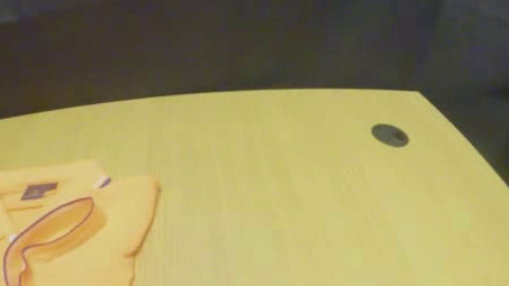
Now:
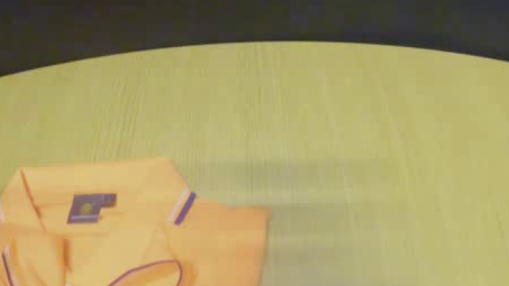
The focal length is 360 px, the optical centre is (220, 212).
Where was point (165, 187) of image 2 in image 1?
[91, 176]
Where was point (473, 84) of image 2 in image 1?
[329, 106]
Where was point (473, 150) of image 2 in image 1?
[323, 143]
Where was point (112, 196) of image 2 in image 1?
[54, 184]
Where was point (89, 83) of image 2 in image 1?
[44, 126]
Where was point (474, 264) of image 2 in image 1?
[326, 206]
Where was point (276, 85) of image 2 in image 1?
[174, 120]
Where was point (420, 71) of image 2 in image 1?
[284, 103]
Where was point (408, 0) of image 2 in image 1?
[268, 52]
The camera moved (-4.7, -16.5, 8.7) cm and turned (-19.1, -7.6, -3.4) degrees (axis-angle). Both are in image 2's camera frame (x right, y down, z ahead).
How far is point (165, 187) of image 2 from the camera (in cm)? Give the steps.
Same point in image 1: (91, 176)
Lens distortion: too large to triangulate
Estimated depth ≈ 29.7 cm
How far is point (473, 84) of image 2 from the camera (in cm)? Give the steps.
Same point in image 1: (329, 106)
Lens distortion: too large to triangulate
Estimated depth ≈ 32.3 cm
